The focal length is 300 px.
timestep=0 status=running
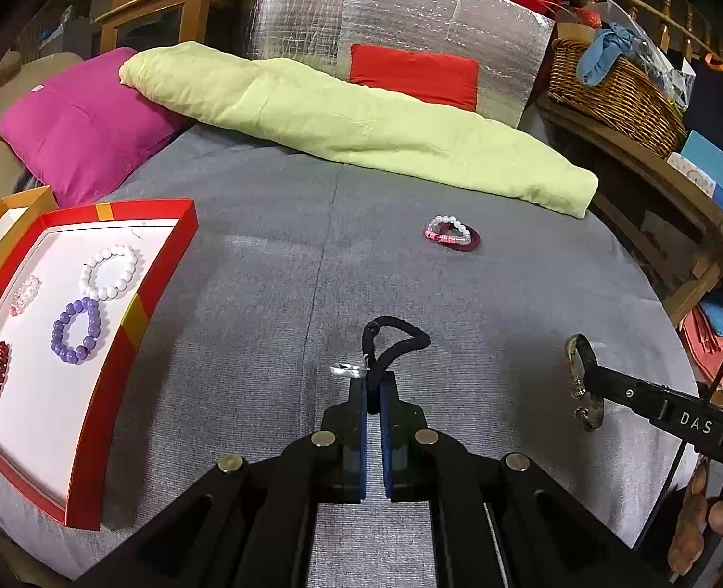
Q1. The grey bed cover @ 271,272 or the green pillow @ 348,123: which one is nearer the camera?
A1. grey bed cover

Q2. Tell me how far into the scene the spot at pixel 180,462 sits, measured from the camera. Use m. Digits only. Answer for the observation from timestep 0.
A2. 0.114

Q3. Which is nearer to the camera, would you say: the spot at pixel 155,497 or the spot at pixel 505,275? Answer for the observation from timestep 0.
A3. spot at pixel 155,497

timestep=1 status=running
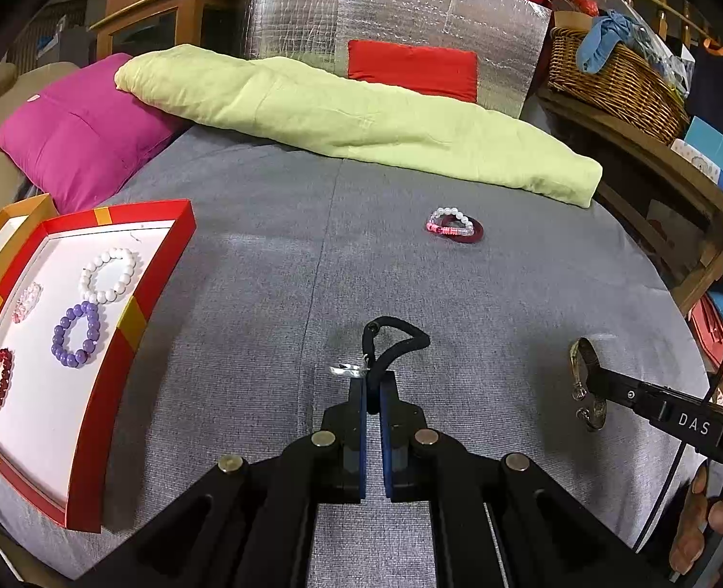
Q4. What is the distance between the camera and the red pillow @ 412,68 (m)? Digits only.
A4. 0.681

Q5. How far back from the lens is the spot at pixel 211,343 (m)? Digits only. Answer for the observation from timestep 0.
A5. 0.168

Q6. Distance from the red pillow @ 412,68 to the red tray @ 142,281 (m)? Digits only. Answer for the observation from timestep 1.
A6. 0.896

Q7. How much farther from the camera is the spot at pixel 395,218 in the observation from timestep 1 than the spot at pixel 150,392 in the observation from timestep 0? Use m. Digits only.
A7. 0.156

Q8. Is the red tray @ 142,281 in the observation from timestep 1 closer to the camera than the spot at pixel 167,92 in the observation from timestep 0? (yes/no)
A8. Yes.

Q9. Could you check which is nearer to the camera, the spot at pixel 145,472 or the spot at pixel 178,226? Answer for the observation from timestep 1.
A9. spot at pixel 145,472

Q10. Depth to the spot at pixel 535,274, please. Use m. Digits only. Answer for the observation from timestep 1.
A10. 0.260

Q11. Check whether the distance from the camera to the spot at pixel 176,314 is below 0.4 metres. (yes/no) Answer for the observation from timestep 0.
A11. Yes.

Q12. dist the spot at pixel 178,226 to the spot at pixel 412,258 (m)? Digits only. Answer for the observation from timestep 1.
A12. 0.197

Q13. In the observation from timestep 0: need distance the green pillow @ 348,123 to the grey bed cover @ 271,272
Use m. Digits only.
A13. 0.265

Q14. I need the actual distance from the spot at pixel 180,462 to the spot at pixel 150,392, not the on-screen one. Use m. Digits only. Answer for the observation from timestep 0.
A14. 0.047

